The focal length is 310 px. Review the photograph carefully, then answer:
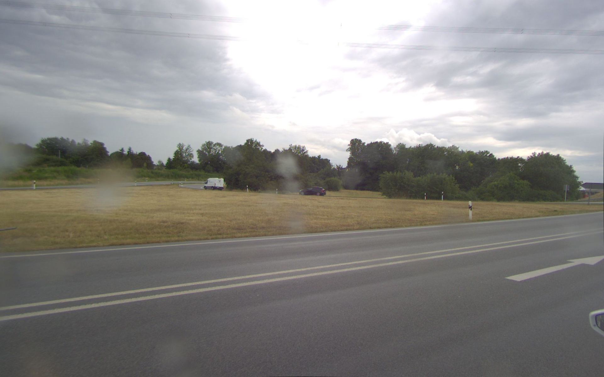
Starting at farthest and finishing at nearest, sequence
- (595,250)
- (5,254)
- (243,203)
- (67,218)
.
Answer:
(243,203)
(67,218)
(595,250)
(5,254)

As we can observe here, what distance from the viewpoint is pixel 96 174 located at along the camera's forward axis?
76.3m

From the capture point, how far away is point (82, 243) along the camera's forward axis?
25.7 feet

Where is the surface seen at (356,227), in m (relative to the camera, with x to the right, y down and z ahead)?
(2.02, 1.37, 11.97)

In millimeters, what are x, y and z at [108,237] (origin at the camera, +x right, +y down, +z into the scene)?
(-5930, 1342, 9368)

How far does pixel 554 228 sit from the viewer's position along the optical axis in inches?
490

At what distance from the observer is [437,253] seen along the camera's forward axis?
739 centimetres

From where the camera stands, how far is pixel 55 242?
8.11 metres

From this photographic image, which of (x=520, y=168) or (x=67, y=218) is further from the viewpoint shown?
(x=520, y=168)

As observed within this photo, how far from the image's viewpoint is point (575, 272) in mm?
5715

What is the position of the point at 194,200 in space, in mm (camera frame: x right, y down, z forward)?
(-8980, 791, 25276)

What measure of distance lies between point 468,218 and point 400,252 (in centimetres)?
1107

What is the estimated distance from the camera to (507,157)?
69107 mm

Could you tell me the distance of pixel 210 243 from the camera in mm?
8277

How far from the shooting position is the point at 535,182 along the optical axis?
6675cm

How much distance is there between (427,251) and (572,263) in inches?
112

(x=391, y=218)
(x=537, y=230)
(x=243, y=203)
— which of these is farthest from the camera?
(x=243, y=203)

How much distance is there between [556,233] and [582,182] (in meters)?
38.8

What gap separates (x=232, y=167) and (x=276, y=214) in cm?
5863

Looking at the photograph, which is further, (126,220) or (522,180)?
(522,180)

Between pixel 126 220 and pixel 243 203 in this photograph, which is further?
pixel 243 203

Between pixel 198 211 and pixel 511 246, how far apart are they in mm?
13270

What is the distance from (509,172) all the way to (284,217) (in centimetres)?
6833
